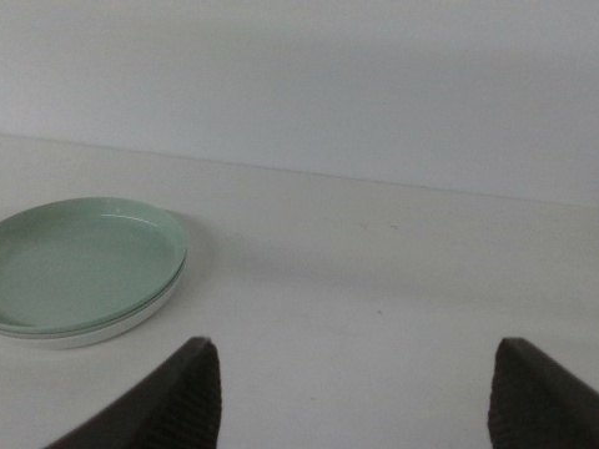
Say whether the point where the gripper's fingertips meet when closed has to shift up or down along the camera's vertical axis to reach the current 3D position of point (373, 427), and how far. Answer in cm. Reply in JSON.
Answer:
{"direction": "down", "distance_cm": 10.5}

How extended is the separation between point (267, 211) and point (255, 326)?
16.9 cm

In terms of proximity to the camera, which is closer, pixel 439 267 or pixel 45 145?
pixel 439 267

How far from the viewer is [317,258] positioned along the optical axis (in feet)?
1.747

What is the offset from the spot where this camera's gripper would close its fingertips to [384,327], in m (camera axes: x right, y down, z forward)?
(0.058, 0.052, 0.341)

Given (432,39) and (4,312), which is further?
(432,39)

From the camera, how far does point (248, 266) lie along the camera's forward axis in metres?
0.523

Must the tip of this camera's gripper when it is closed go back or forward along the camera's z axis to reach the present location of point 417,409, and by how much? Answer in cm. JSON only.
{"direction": "forward", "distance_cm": 27.5}

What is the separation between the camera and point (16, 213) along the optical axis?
1.765 feet

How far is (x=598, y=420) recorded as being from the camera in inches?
3.18

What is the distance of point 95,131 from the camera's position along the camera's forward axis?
703 mm

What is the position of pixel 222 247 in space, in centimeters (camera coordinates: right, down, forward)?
(-7.4, 2.2, 54.6)

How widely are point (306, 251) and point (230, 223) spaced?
0.089 m

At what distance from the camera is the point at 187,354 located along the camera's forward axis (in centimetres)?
10.7

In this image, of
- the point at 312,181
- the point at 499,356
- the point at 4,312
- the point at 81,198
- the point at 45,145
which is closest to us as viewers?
the point at 499,356

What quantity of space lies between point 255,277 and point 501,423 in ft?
1.334

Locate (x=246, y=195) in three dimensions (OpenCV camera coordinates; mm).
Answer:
(-58, -32, 623)

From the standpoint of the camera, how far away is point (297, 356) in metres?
0.434

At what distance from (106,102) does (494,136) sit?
445 millimetres

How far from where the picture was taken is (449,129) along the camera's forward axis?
1.984ft

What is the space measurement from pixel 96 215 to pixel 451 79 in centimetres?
38.6

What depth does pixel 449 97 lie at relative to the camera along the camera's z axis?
0.586m

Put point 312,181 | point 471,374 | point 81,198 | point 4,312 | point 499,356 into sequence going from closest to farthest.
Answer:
point 499,356 → point 471,374 → point 4,312 → point 81,198 → point 312,181

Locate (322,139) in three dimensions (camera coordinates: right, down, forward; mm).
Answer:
(27, -98, 646)

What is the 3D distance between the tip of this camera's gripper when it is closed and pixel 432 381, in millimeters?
320

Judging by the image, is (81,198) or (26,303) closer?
(26,303)

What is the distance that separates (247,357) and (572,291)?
0.292 meters
